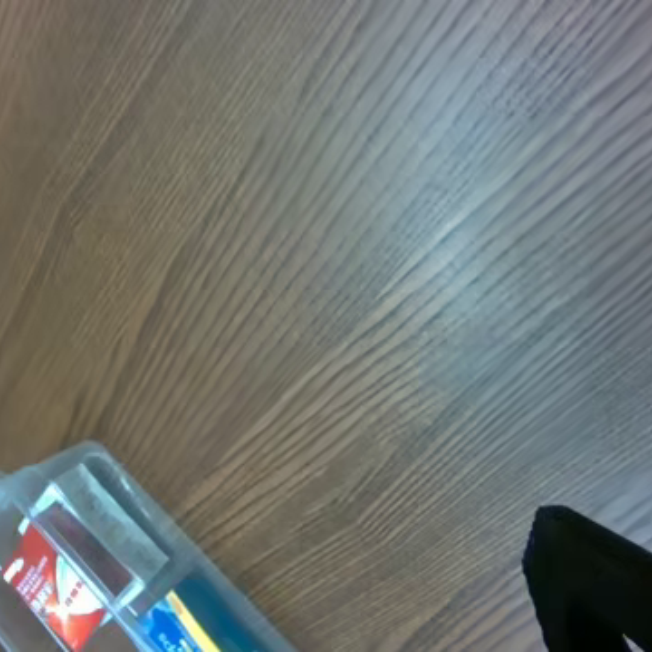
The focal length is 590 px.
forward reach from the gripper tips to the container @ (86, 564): 24.5 cm
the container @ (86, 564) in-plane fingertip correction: 11.4 cm left, 26.7 cm down
